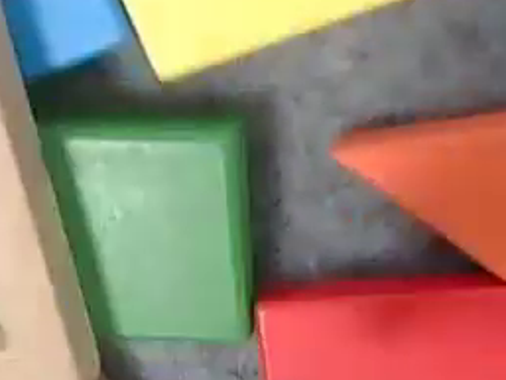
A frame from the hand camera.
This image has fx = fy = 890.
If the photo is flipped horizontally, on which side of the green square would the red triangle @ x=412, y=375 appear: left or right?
left

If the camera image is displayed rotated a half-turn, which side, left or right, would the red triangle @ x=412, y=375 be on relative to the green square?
left

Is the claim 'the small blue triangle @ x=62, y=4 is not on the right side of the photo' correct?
yes

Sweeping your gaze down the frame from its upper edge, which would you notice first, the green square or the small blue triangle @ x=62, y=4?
the small blue triangle

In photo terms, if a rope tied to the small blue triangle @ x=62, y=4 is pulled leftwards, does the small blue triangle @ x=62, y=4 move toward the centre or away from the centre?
away from the centre

